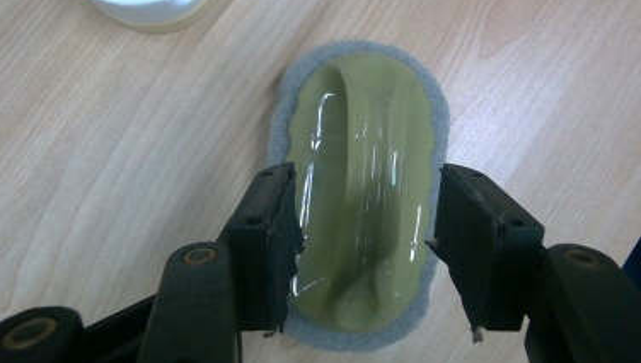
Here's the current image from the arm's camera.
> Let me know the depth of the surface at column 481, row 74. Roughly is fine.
~19 cm.
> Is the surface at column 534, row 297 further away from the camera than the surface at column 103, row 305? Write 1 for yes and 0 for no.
0
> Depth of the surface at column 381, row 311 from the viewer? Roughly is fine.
~14 cm.
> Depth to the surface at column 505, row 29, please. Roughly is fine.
~19 cm.
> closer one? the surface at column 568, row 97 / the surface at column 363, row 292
The surface at column 363, row 292.
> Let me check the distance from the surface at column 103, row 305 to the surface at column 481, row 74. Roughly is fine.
~22 cm.
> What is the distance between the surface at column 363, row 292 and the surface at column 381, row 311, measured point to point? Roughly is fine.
~1 cm.
